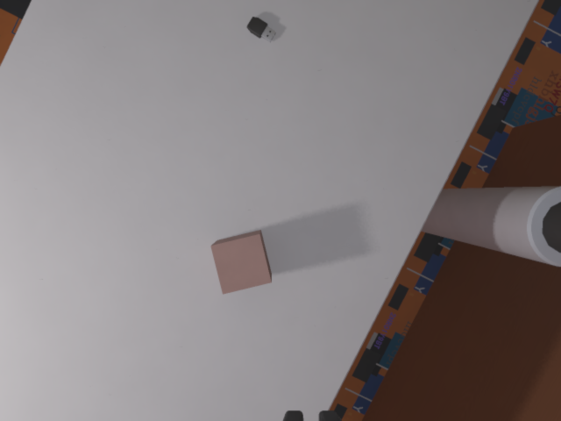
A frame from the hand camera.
Operator: Distance of the cube at (241, 261) relative to the spot at (11, 335)?
Robot: Approximately 0.283 m
Operator: Depth of the USB stick at (260, 29) from the viewer?
Robot: Approximately 0.456 m
Operator: Estimate how far from the lens the cube at (241, 261) is.
Robot: Approximately 0.422 m
